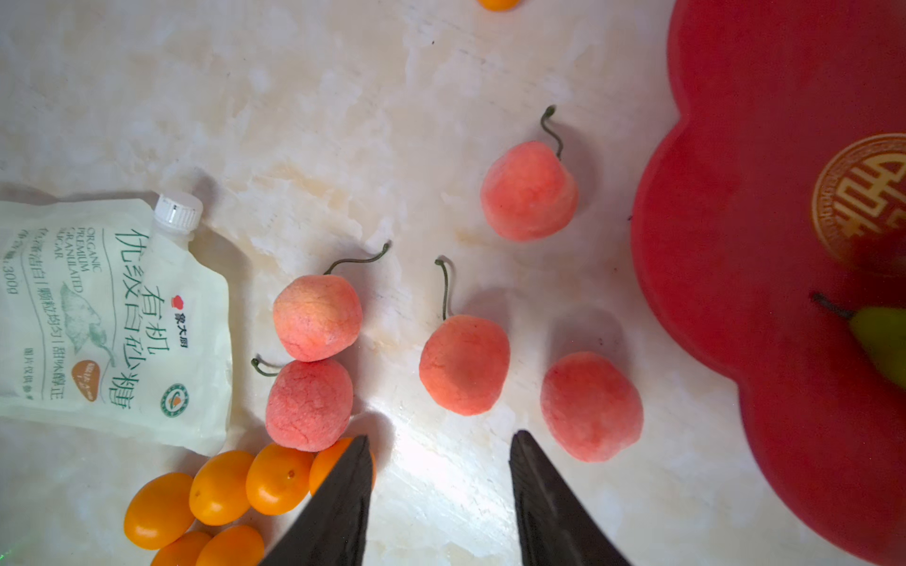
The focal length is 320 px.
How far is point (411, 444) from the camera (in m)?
0.18
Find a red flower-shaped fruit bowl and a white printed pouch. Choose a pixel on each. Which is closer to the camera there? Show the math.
Red flower-shaped fruit bowl: at (735, 147), depth ≈ 14.8 cm
White printed pouch: at (107, 314), depth ≈ 20.3 cm
Comparison: 14.8 < 20.3
Closer: red flower-shaped fruit bowl
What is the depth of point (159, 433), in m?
0.19
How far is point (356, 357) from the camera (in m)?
0.18
